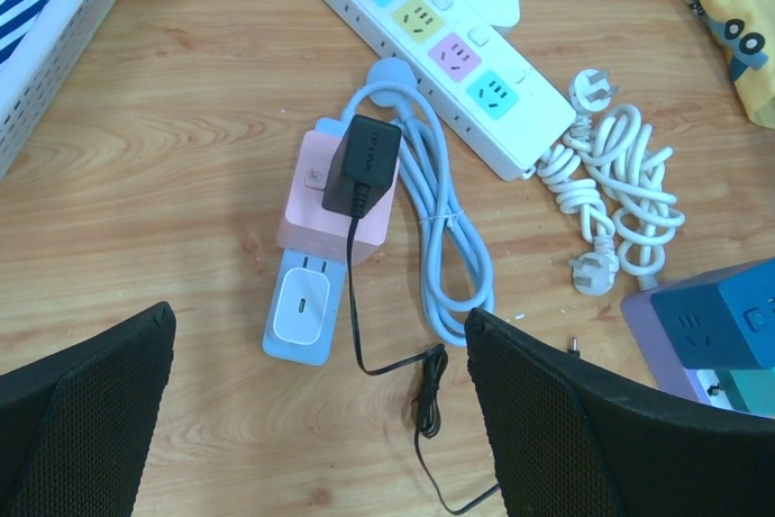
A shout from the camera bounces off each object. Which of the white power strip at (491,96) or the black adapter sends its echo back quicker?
the black adapter
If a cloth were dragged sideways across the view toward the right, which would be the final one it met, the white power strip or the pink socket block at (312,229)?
the white power strip
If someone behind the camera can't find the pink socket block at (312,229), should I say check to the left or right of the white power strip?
left
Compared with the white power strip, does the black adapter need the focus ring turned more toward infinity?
no
